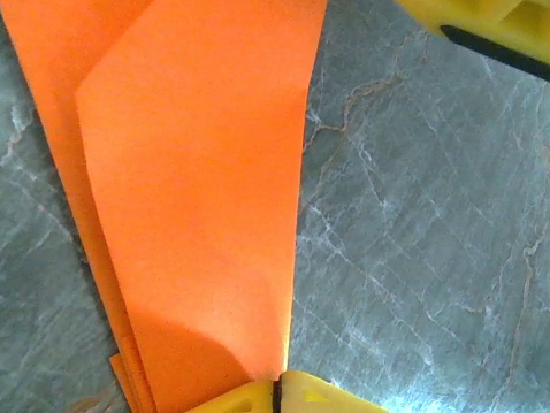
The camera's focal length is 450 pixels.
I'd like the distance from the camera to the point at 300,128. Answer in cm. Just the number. 10.4
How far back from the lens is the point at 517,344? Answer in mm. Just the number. 157
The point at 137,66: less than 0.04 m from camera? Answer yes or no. No.
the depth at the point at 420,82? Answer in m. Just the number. 0.139
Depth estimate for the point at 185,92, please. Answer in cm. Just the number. 8.7
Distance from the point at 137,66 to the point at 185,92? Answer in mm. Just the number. 10
